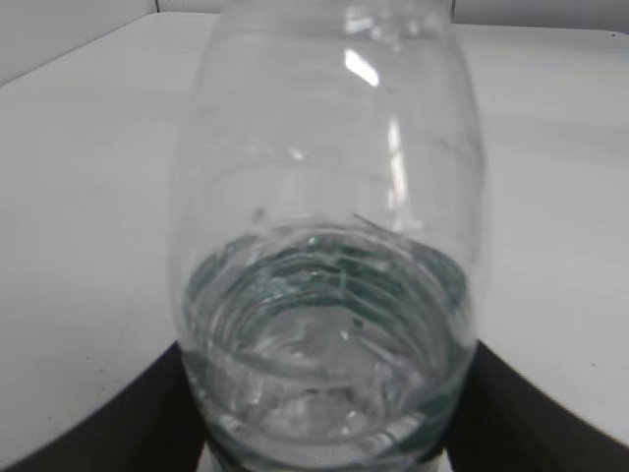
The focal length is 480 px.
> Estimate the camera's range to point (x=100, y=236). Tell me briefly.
Along the camera's viewing axis, point (x=100, y=236) is 270 mm out.
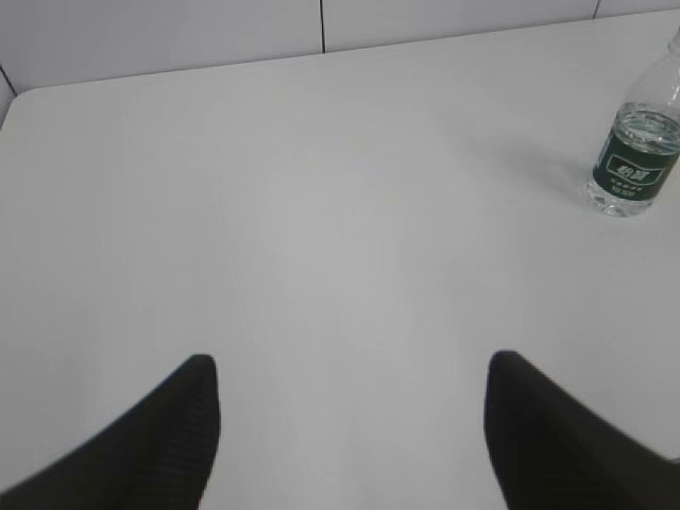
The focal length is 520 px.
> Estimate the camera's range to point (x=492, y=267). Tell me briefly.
Along the camera's viewing axis, point (x=492, y=267) is 445 mm out.
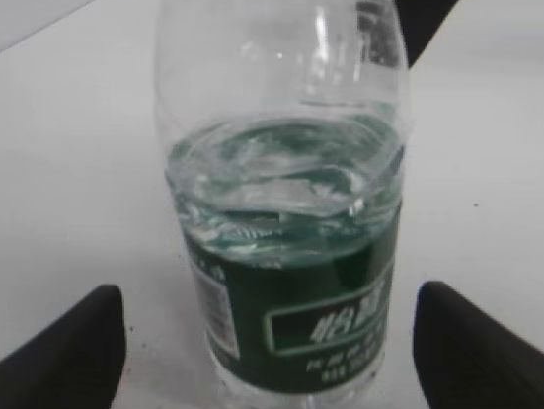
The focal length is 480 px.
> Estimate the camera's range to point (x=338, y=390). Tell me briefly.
Along the camera's viewing axis, point (x=338, y=390) is 145 mm out.
